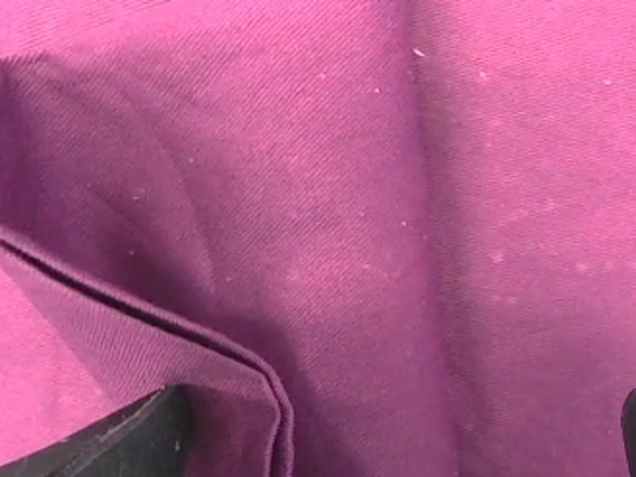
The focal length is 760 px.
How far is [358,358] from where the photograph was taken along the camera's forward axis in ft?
0.482

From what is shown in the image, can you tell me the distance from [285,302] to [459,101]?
0.182 feet

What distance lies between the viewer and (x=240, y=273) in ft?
0.484

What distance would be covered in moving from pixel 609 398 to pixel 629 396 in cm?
1.3

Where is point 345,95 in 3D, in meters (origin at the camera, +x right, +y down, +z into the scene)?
(0.005, -0.026, 0.144)

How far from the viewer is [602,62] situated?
0.503 ft

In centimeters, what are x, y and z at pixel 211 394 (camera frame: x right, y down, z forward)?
(-2.0, 3.0, 14.6)

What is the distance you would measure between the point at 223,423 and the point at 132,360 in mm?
21

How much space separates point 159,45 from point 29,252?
4.4 cm

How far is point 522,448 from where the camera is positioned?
0.159 meters

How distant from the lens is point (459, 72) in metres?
0.159

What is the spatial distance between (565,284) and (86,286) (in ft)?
0.311

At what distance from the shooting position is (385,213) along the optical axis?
146 mm

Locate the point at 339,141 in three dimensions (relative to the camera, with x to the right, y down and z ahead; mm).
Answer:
(4, -18, 143)

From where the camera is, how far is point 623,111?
0.501 feet

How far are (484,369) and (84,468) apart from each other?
8.7 cm

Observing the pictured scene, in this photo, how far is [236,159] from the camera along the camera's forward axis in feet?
0.478

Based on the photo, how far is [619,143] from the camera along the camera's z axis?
15.3 cm
